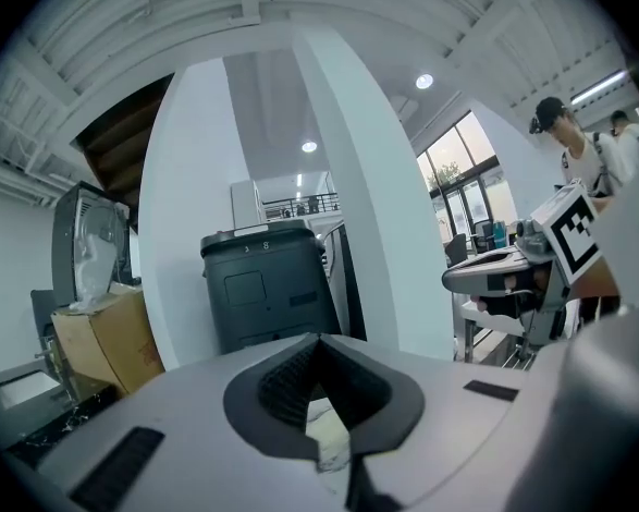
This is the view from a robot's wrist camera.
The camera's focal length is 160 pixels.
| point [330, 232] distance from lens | 1061 millimetres |
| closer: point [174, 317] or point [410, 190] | point [410, 190] |
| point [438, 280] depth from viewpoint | 409 millimetres |
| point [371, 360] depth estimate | 75 millimetres |
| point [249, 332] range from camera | 600 millimetres |
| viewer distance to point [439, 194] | 4849 millimetres |
